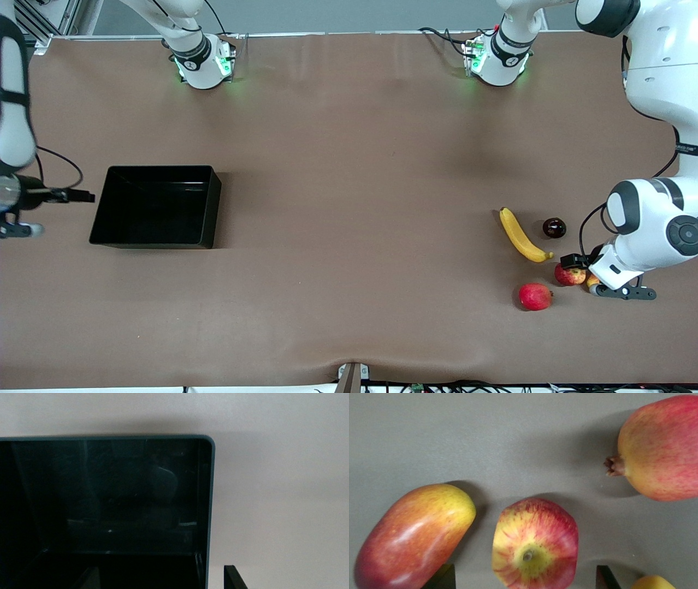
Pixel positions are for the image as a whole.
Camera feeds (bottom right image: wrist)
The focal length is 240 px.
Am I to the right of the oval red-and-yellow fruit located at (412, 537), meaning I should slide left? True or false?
True
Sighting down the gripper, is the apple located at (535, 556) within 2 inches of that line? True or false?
True
